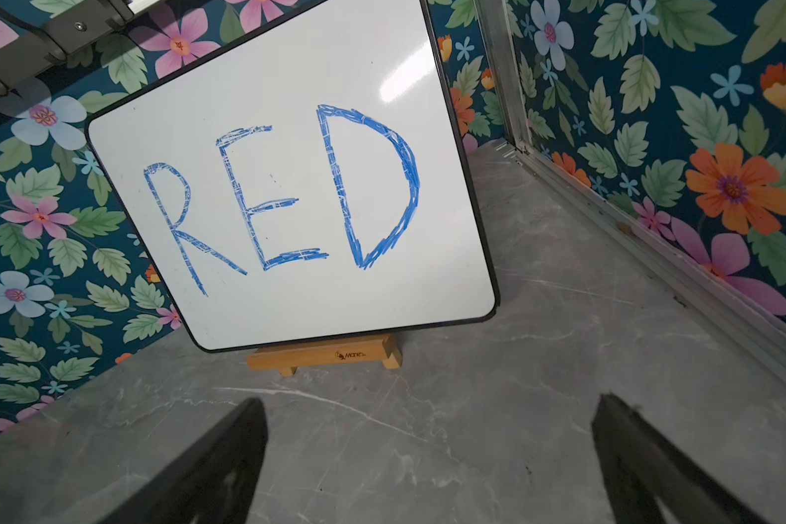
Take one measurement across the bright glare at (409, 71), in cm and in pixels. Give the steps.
True size ≈ 5.1 cm
Edge pixels: (380, 95), (431, 55)
Apparent size = √((431 − 380)² + (95 − 55)²) = 65 px
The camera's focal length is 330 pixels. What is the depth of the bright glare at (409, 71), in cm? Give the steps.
Distance = focal length × true size / apparent size = 330 × 5.1 / 65 = 25.9 cm
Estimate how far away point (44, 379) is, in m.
0.604
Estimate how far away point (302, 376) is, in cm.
43.3
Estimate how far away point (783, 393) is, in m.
0.251
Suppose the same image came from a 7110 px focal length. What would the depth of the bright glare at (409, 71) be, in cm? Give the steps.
Distance = focal length × true size / apparent size = 7110 × 5.1 / 65 = 557.9 cm
